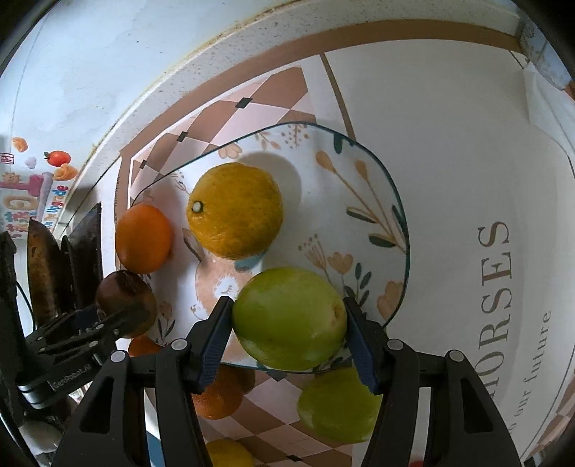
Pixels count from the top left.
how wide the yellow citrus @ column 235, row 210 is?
5.3 cm
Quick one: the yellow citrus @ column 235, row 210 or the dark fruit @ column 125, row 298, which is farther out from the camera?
The dark fruit
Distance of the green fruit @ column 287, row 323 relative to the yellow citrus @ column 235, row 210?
5.8 cm
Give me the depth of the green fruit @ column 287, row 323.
8.3 cm
